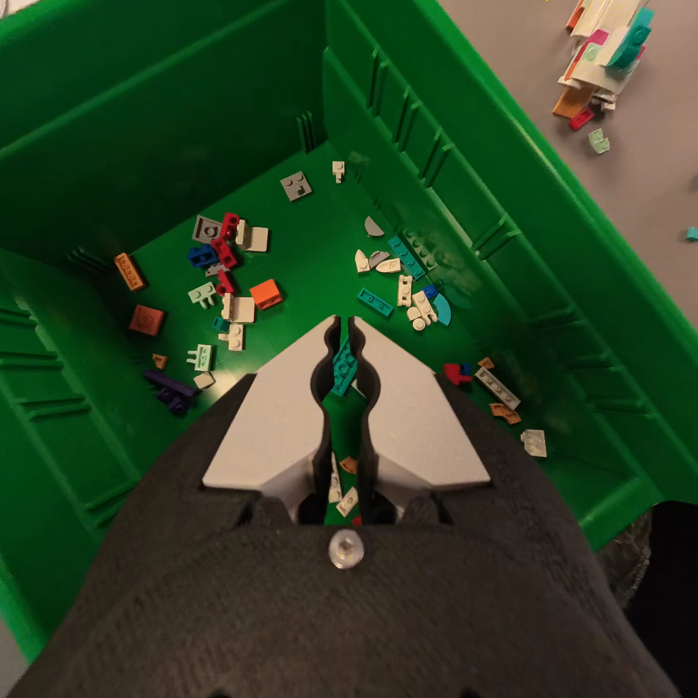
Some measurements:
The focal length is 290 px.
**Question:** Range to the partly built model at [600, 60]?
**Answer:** Around 7.0 inches.

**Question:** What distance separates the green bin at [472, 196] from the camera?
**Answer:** Around 5.2 inches.

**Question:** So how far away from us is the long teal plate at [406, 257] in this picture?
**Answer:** Around 7.6 inches.

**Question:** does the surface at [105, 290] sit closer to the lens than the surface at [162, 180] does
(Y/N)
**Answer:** N.

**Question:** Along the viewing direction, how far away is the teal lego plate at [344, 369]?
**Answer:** Around 7.3 inches.

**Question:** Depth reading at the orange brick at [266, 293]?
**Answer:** Around 7.2 inches.

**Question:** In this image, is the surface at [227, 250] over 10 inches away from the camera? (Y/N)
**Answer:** N.

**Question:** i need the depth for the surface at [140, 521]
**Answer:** Around 2.3 inches.

